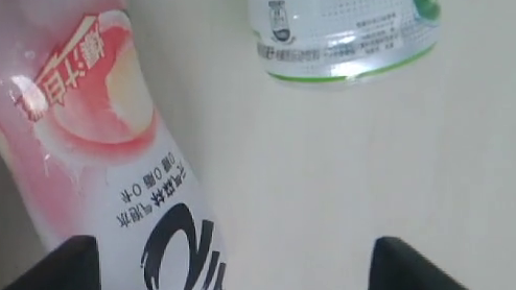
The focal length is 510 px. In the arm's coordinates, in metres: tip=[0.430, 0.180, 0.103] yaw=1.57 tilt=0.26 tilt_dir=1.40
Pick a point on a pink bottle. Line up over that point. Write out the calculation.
Pink bottle: at (100, 151)
Going straight down, the gripper lands at: (164, 99)
Error right in the image ≈ -0.029 m
Error up in the image ≈ 0.006 m (measured in the arm's xy plane; from this camera angle, the point appears below the landing spot)
Image right, in the arm's axes = (cos(yaw), sin(yaw)) = (cos(1.57), sin(1.57)) = (0.001, 1.000)
Image up, in the arm's axes = (-sin(yaw), cos(yaw)) = (-1.000, 0.001)
Move = error right × image right + error up × image up = -0.029 × (0.001, 1.000) + 0.006 × (-1.000, 0.001) = (-0.006, -0.029) m
New position = tip + move = (0.430, 0.180) + (-0.006, -0.029) = (0.424, 0.151) m
Distance to move = √((-0.006)² + (-0.029)²) = 0.030 m
Lined up to begin with (within 0.02 m)? 0.030 ≥ 0.02, so no
